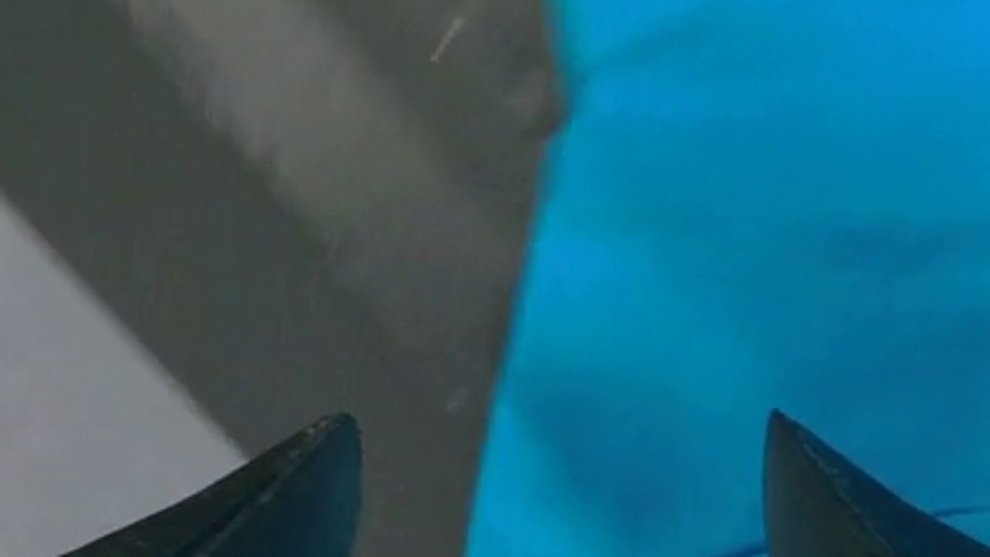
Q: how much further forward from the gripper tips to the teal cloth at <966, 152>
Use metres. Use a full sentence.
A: Only counting the approach direction, the teal cloth at <966, 152> is forward of the fingertip plane by 0.034 m.
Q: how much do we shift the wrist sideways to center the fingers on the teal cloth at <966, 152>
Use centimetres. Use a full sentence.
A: The left/right gap between the gripper fingers and the teal cloth at <966, 152> measures 6.1 cm to the right.
